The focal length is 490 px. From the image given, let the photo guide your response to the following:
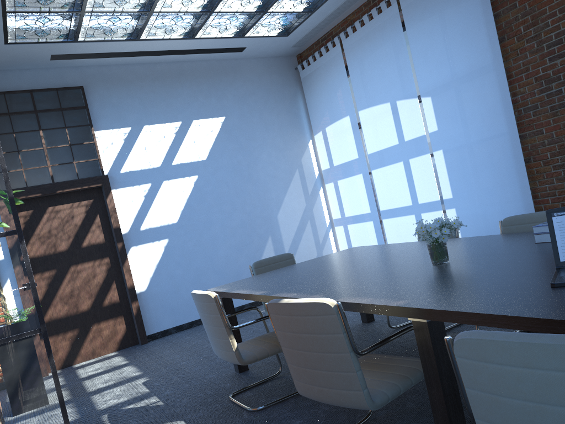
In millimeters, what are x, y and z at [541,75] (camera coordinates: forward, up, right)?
(4947, 1574, 2621)

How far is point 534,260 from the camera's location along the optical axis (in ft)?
8.38

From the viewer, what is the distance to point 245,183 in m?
7.91

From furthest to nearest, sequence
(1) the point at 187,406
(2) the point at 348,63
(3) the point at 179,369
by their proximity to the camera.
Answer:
(2) the point at 348,63, (3) the point at 179,369, (1) the point at 187,406

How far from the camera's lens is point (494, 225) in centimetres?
571

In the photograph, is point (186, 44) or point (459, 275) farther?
point (186, 44)

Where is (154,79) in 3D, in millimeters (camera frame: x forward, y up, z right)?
(7345, 2287, -1927)

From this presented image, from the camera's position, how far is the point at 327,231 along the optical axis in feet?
28.2

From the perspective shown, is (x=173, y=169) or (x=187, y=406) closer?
(x=187, y=406)

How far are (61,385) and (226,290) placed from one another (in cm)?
281

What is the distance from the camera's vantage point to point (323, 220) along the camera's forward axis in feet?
28.1

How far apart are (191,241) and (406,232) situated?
3.19m

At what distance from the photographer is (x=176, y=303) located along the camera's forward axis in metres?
7.24

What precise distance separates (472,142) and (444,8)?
1.58 m

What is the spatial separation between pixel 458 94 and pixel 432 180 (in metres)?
1.14

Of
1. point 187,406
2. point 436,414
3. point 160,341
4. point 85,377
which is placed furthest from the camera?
point 160,341

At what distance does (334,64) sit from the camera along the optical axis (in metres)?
7.60

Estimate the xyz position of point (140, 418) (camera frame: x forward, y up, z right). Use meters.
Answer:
(3.94, -1.50, -1.14)

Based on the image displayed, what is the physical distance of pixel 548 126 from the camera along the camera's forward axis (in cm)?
500

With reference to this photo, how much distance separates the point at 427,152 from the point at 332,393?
184 inches

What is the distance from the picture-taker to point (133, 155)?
711 centimetres

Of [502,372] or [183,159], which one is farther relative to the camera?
[183,159]

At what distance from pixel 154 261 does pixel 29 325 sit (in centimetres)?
314
